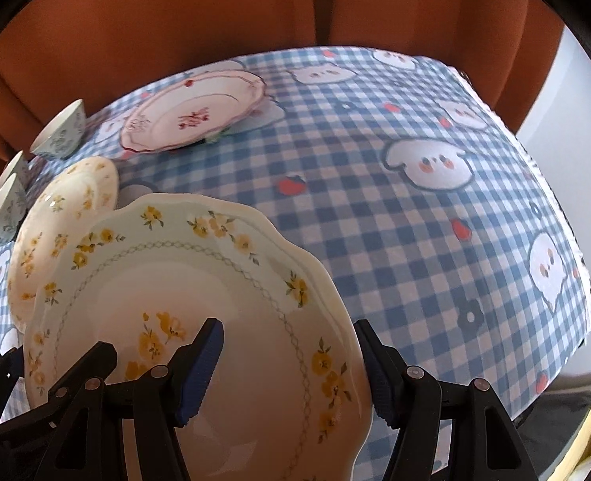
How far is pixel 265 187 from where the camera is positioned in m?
0.20

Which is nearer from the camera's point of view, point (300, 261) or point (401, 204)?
point (300, 261)

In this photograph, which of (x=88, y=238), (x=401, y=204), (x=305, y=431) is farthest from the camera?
(x=401, y=204)

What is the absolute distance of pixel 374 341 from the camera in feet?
0.29

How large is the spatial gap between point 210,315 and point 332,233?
0.10m

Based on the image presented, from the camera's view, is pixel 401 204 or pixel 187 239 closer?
pixel 187 239

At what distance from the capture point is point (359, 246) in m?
0.17

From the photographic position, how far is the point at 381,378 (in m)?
0.07

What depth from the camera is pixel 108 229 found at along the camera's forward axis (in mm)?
121

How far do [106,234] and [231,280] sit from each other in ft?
0.30

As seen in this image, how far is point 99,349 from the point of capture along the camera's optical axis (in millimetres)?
89

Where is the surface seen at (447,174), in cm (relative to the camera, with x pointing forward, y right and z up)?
(21.3, 15.9, 7.2)

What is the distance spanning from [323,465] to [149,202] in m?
0.16

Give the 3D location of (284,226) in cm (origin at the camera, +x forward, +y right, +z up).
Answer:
(18.3, -0.8, 1.1)

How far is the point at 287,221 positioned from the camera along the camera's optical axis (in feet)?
0.61

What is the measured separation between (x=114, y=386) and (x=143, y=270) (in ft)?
0.27

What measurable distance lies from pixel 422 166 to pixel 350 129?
85 mm

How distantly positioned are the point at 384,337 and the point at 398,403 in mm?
89

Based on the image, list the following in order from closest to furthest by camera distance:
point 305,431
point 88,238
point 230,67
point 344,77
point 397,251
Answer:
1. point 305,431
2. point 88,238
3. point 397,251
4. point 344,77
5. point 230,67

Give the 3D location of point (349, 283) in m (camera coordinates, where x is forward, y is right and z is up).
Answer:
(0.162, 0.037, -0.029)

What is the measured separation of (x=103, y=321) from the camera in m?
0.11

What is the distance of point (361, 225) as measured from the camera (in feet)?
0.60

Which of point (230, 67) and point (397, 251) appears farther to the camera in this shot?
point (230, 67)
